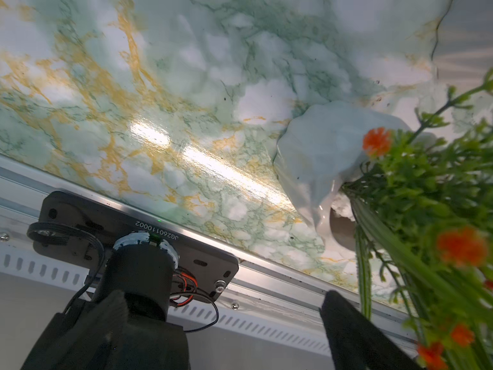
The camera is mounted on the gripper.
The horizontal offset in the image from the tool tip to the potted gypsophila is 4 inches right.
The estimated depth of the potted gypsophila from the camera is 4 inches.
